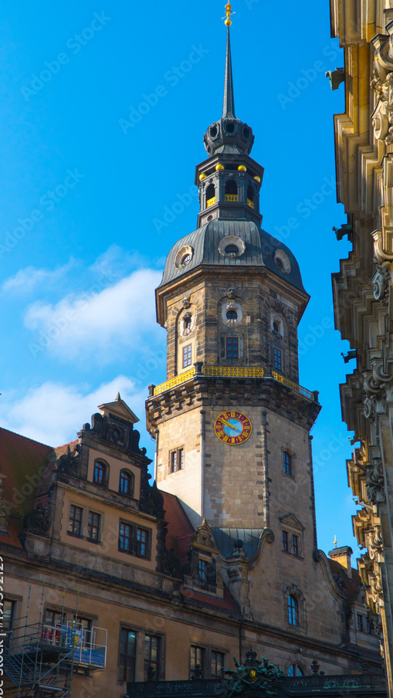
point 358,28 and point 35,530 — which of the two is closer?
point 358,28

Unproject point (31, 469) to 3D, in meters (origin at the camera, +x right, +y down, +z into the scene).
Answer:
(-7.16, 5.23, 35.59)

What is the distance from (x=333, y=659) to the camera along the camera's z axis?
43.4 metres

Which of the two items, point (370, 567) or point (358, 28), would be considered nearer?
point (358, 28)

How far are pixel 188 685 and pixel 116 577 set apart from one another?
5.04 metres

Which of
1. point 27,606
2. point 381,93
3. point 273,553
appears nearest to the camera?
point 381,93

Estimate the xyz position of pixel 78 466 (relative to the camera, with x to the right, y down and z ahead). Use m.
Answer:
(-4.95, 4.93, 34.39)

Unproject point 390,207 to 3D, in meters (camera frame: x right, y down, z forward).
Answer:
(2.86, -2.09, 12.12)

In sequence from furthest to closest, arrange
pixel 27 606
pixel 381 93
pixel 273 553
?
1. pixel 273 553
2. pixel 27 606
3. pixel 381 93

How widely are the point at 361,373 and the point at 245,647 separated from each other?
21126 millimetres

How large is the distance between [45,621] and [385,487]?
17.2 meters

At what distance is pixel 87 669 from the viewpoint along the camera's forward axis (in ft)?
101

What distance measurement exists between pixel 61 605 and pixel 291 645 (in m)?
15.1

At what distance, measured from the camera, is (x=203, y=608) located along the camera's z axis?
122ft

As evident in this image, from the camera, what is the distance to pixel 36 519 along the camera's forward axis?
31493mm

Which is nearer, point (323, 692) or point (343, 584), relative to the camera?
point (323, 692)

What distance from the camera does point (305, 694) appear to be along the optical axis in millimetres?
31533

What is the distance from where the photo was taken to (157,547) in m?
36.7

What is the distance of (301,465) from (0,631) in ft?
75.6

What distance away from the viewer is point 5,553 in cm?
2945

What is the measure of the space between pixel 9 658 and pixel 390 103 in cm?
2294

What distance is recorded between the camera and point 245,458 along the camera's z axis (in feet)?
146

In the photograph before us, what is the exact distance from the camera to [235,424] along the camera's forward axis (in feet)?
149
